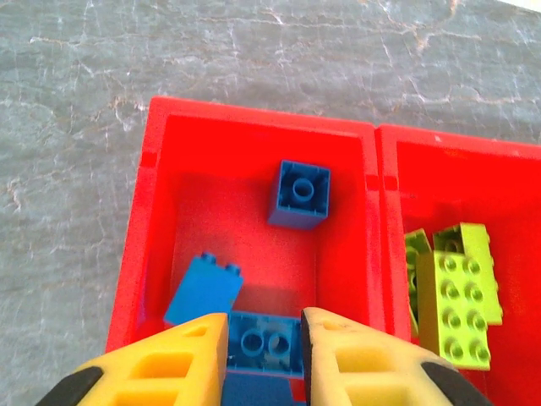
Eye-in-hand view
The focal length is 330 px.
Q: The spot at (x=25, y=50) or the spot at (x=101, y=313): which one is nearer the camera?
[A] the spot at (x=25, y=50) [B] the spot at (x=101, y=313)
A: B
Q: Which sits in front relative to the camera, the spot at (x=237, y=14) or the spot at (x=68, y=131)?
[A] the spot at (x=237, y=14) [B] the spot at (x=68, y=131)
A: B
Q: the spot at (x=523, y=359) further than 8 cm from cam
[A] No [B] Yes
A: B
Q: So is the spot at (x=245, y=218) further from the camera than 60 cm, would you say?
[A] No [B] Yes
A: A
Q: If I'm looking through this camera, how far away is the spot at (x=94, y=218)?
[A] 22.0 cm [B] 33.4 cm
A: A
